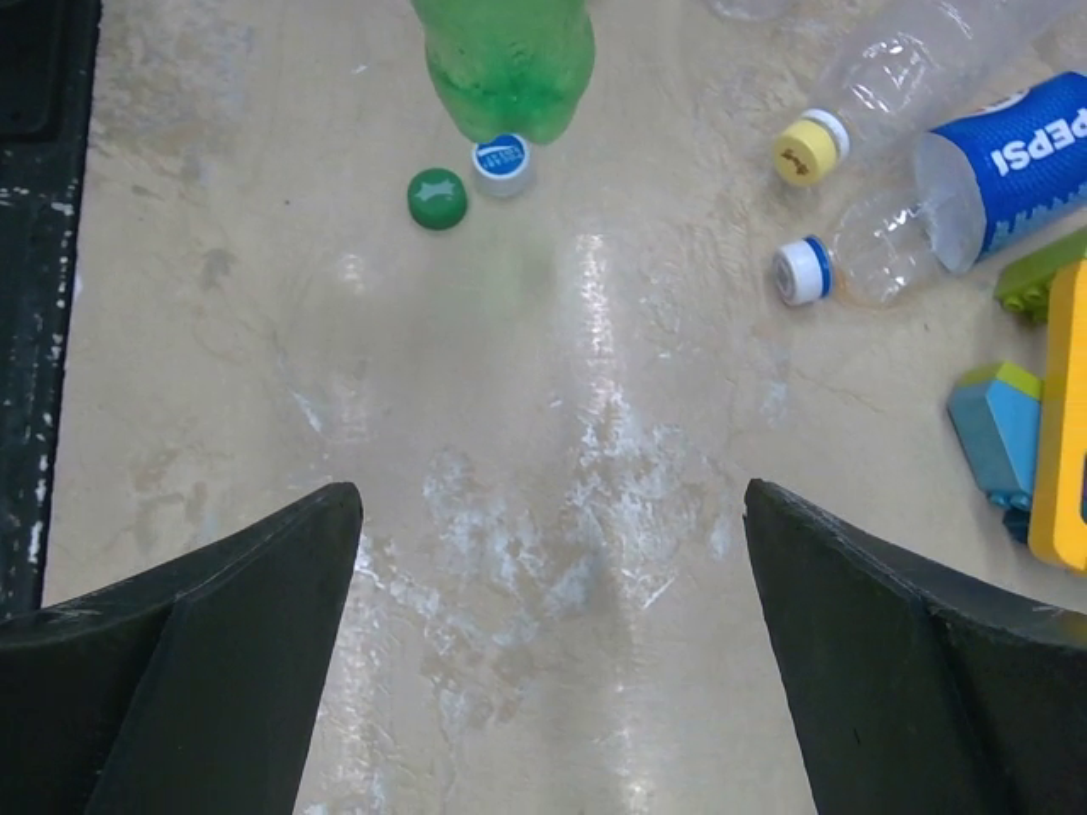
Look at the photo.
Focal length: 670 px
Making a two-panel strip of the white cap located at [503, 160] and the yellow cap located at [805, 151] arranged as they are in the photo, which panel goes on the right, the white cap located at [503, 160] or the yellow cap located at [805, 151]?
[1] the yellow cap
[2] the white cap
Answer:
[1] the yellow cap
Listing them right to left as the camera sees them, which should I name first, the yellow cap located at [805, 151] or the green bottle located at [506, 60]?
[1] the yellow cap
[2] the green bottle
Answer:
[1] the yellow cap
